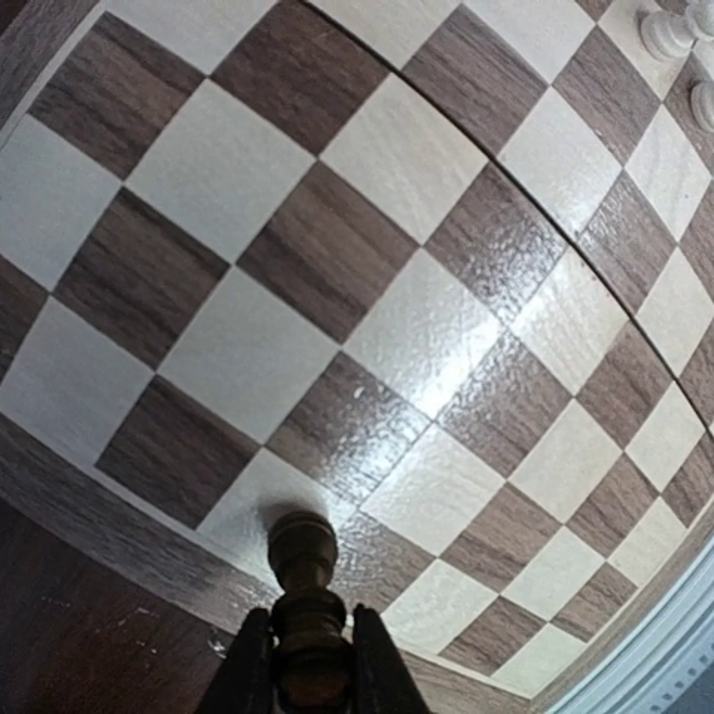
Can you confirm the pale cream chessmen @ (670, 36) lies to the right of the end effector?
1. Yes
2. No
1

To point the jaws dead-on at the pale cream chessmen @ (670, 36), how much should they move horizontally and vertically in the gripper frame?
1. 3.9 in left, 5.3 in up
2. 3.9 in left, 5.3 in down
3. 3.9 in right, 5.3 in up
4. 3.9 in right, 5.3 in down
3

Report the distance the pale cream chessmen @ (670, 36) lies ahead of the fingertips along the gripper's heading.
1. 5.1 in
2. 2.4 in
2

